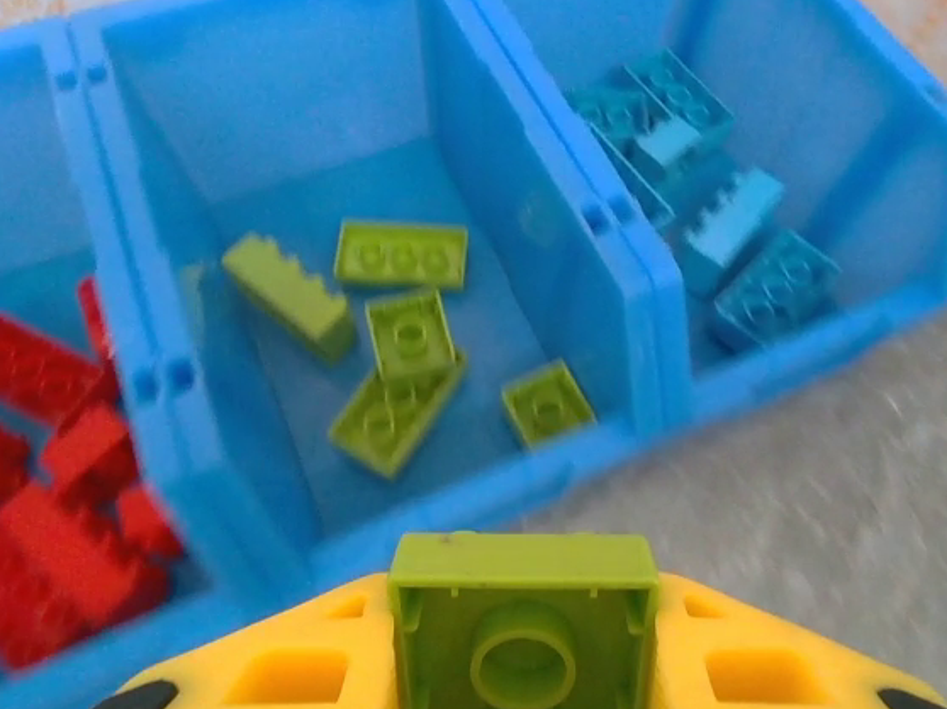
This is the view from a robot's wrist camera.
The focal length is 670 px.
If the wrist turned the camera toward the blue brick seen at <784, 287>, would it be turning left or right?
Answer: Right.
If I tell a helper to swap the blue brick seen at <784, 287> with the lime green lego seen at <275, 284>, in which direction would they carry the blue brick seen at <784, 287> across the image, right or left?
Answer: Left.
